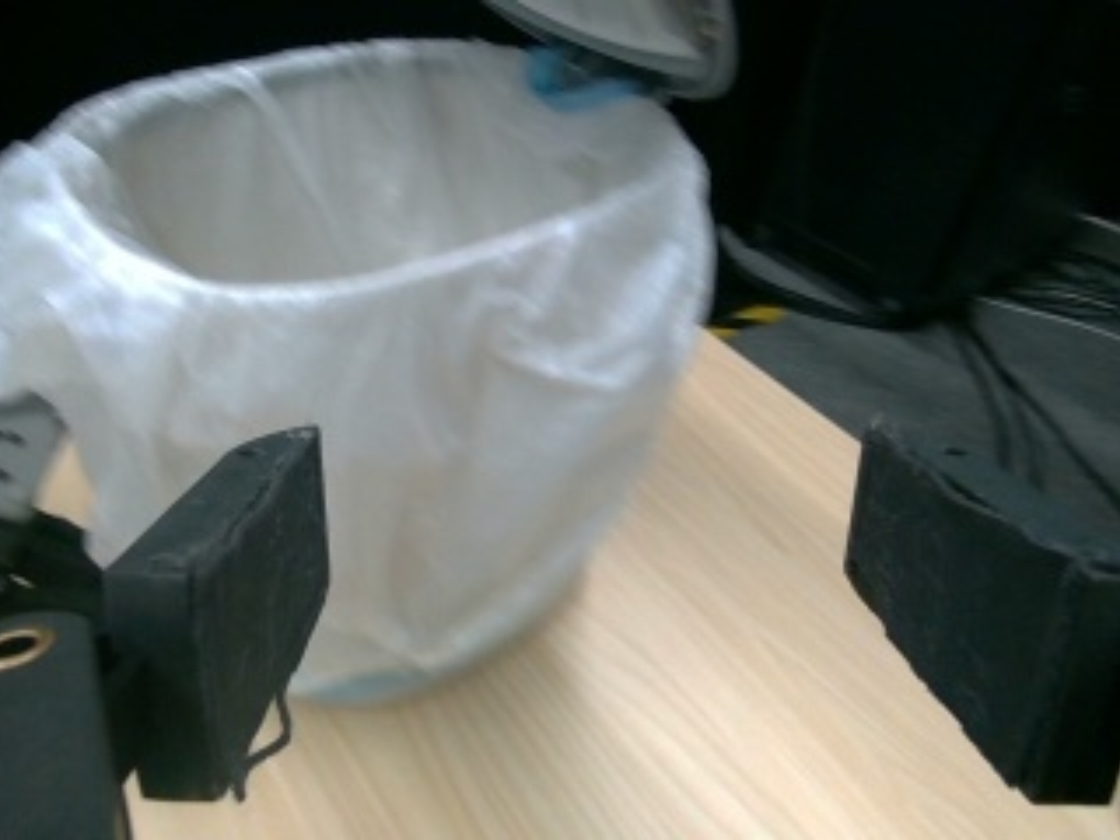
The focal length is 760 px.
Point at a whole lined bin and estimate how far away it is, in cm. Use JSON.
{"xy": [358, 330], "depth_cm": 19.9}
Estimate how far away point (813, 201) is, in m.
1.673
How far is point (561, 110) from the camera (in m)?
0.301
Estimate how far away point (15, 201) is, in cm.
24.5
